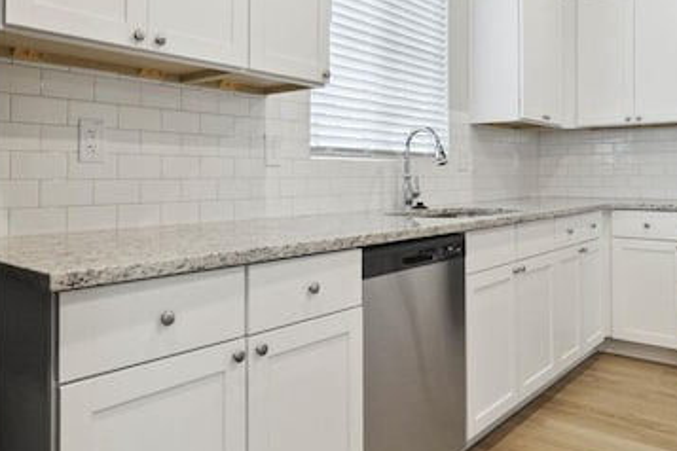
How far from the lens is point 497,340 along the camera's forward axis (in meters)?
2.53

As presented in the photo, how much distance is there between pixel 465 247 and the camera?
225 cm

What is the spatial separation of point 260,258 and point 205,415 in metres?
0.37

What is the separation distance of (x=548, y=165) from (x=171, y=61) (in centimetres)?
345

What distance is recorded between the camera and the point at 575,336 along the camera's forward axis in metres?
3.33

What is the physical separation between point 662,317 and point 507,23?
1.88 meters

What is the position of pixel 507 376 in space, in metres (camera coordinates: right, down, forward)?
(0.69, 0.62, 2.61)

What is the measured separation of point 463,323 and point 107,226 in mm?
1273

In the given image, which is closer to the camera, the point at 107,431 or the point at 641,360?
the point at 107,431

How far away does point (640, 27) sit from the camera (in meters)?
3.84

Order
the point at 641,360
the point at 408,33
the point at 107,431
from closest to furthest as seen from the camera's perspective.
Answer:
the point at 107,431 < the point at 408,33 < the point at 641,360

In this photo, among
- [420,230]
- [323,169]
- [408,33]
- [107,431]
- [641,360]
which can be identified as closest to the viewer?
[107,431]

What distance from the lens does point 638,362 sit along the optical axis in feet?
12.3

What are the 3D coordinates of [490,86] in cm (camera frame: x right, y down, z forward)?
(87, -81, 358)

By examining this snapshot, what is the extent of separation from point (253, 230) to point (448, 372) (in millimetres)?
858

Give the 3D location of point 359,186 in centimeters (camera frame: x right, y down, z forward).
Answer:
(9, -18, 284)

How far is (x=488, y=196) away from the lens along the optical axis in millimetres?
3870

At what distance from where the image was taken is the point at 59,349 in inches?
42.9

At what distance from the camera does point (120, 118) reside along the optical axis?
1871 mm

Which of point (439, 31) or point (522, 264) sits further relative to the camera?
point (439, 31)

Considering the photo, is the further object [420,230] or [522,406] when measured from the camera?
[522,406]

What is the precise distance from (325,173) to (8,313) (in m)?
1.61

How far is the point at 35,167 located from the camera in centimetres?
167
